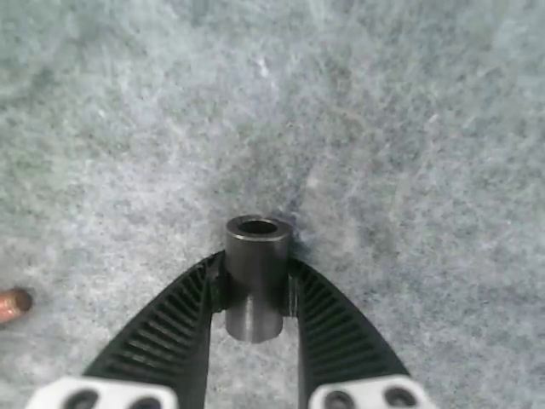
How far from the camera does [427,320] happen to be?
0.131 meters

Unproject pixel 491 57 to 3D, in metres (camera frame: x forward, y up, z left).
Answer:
(0.104, 0.039, -0.060)

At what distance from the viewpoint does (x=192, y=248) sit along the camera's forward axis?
126 millimetres

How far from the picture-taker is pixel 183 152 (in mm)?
116

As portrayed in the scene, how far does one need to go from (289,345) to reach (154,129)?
0.086 m

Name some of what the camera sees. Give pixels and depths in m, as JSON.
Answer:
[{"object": "dark sleeve", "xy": [257, 265], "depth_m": 0.107}]

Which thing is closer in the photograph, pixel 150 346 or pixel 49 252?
pixel 150 346

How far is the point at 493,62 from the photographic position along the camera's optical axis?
10.4 cm

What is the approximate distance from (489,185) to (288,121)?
0.063 m

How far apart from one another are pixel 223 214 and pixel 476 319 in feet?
0.300

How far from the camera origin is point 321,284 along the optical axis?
0.110 metres

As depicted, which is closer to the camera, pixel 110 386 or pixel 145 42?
pixel 110 386

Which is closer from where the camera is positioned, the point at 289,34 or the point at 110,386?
the point at 110,386

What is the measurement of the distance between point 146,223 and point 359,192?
6.8 cm

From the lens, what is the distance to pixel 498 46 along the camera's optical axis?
4.05 inches

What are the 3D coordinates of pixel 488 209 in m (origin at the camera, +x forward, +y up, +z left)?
(0.117, -0.002, -0.067)

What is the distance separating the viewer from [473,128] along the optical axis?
11.0 centimetres

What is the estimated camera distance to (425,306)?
129mm
